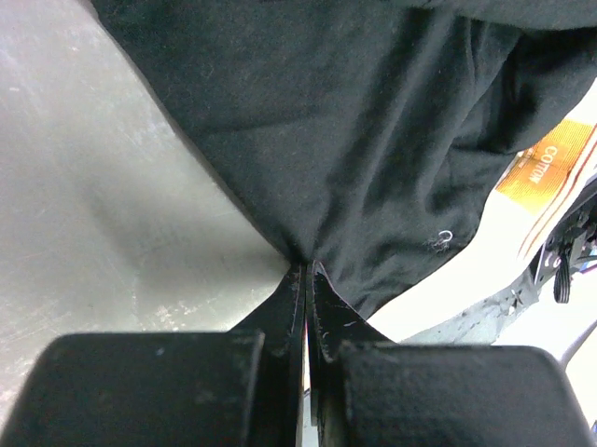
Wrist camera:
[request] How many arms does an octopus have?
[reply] An octopus has eight arms.
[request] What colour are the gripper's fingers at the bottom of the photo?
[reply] The gripper's fingers are black.
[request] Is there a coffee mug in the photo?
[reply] No, there is no coffee mug in the photo.
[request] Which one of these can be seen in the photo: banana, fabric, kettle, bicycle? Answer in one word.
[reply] Fabric
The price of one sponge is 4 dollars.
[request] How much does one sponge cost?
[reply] One sponge costs 4 dollars.
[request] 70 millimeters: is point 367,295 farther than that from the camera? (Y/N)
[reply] Y
